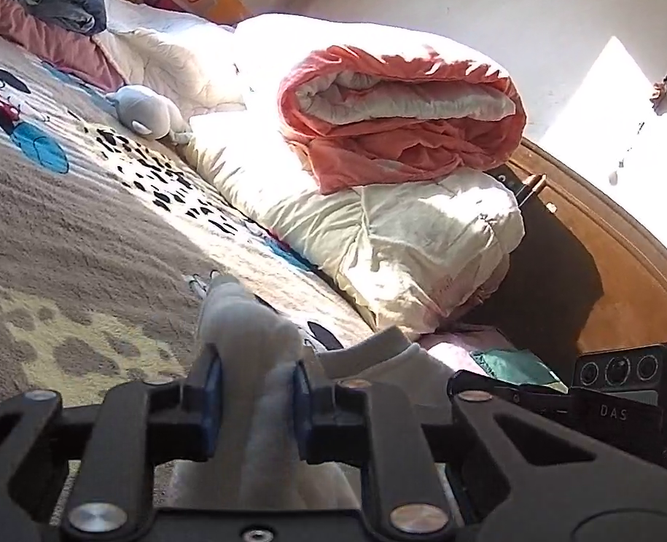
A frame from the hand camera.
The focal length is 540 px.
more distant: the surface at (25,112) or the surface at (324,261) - The surface at (324,261)
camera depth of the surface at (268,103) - 100.0 cm
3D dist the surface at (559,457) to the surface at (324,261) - 84.8 cm
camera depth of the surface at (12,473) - 6.2 cm
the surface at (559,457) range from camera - 8.1 cm
